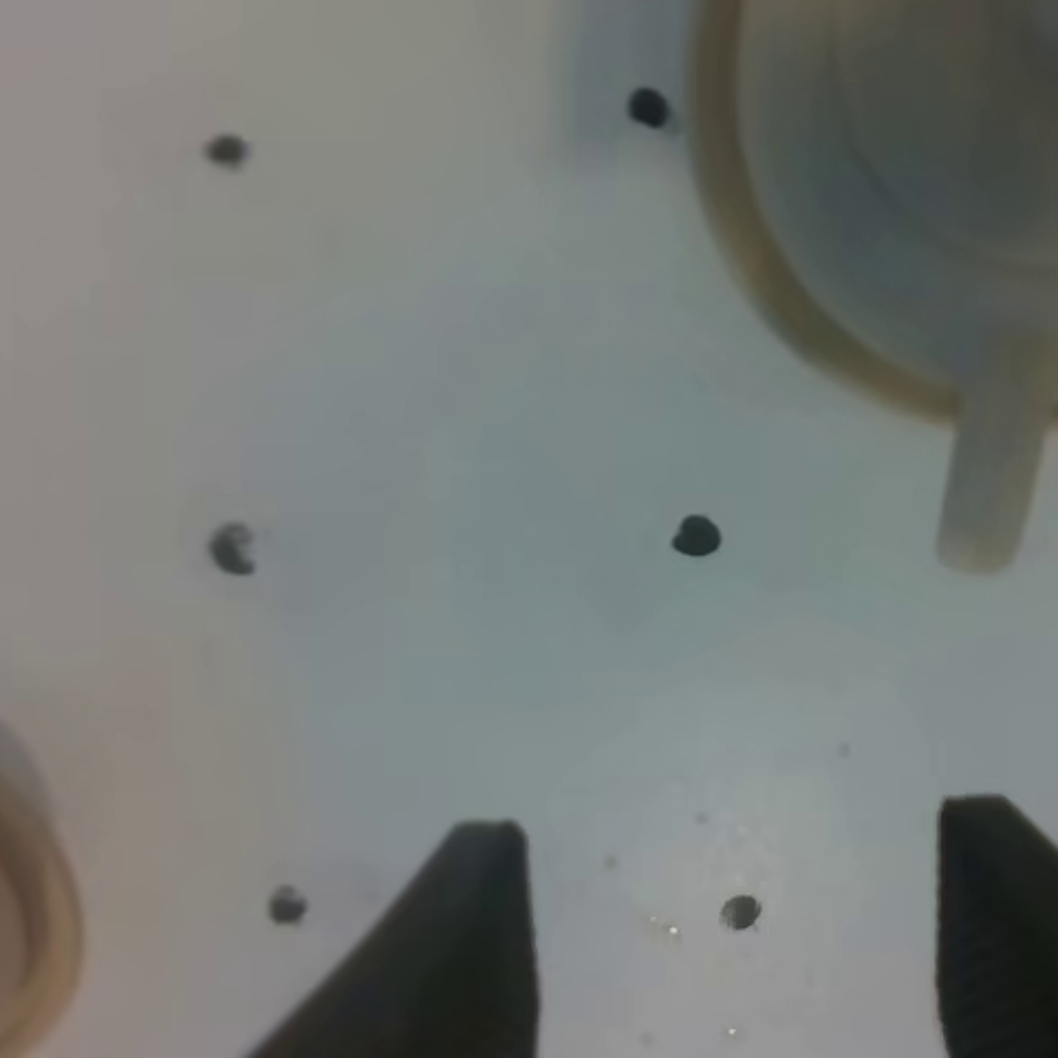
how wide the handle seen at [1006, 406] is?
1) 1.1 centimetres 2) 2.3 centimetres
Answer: 1
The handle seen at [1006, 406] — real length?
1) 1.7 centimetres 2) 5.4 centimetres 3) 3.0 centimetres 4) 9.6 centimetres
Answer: 3
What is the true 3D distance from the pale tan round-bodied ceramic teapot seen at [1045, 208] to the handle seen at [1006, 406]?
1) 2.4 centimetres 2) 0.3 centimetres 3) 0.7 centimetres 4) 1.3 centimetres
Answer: 1
